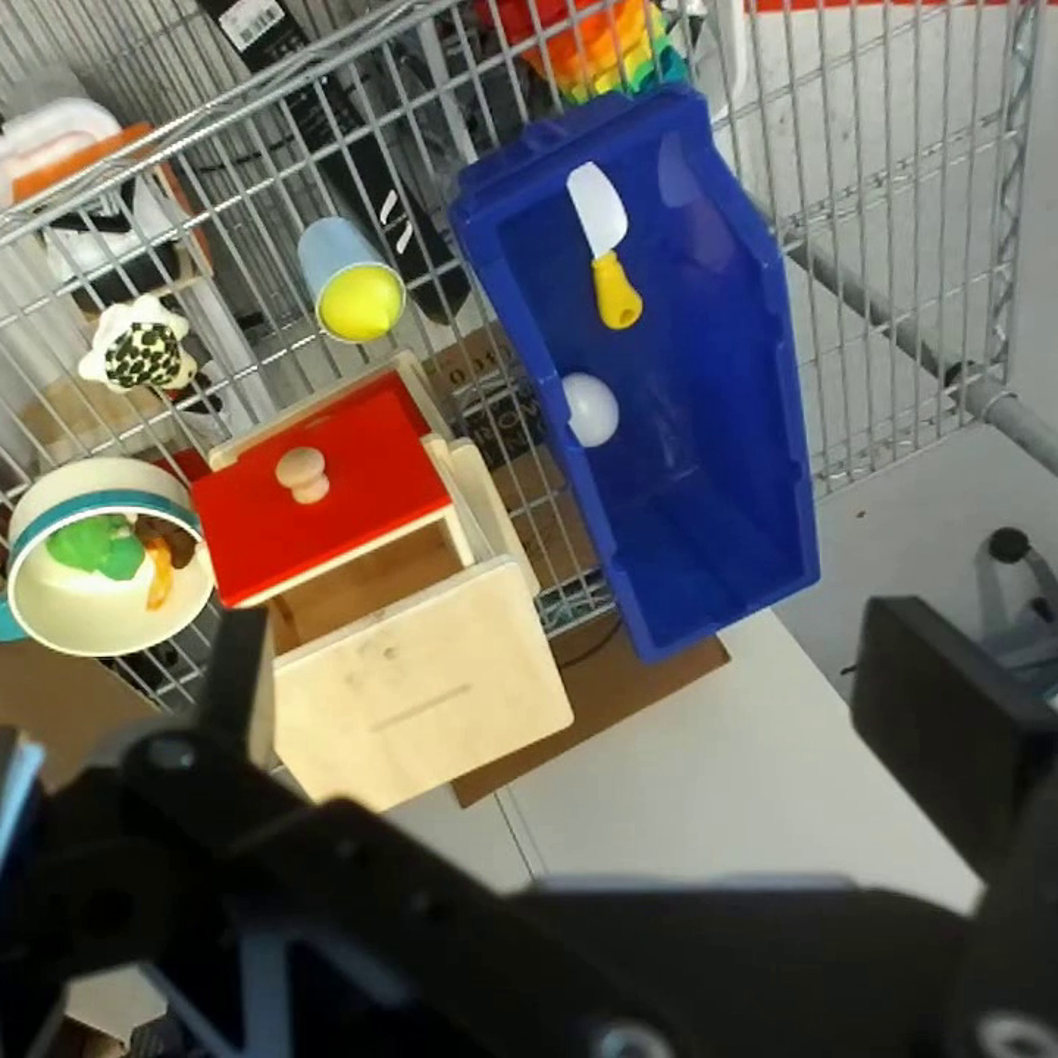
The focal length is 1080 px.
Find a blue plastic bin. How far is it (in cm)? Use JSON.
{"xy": [704, 516], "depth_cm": 76.5}
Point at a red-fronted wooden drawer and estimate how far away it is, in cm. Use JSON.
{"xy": [343, 516], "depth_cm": 49.3}
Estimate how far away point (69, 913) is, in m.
0.112
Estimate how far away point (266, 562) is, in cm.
49.5
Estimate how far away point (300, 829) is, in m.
0.094
